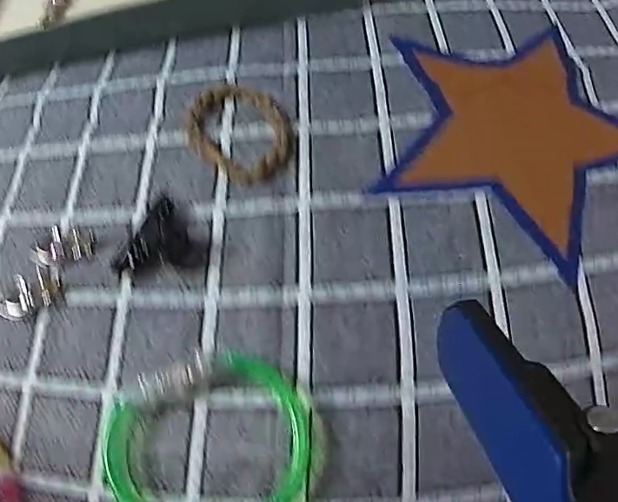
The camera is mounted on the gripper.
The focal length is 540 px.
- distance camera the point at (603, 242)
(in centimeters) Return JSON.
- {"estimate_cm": 20.8}
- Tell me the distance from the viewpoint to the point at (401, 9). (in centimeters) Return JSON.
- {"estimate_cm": 28.1}
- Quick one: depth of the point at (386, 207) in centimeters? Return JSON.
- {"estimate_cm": 22.6}
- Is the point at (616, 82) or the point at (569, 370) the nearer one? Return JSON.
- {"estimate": "point at (569, 370)"}
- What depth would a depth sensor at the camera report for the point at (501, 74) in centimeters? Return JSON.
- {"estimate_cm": 25.3}
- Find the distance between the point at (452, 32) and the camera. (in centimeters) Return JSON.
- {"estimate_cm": 26.9}
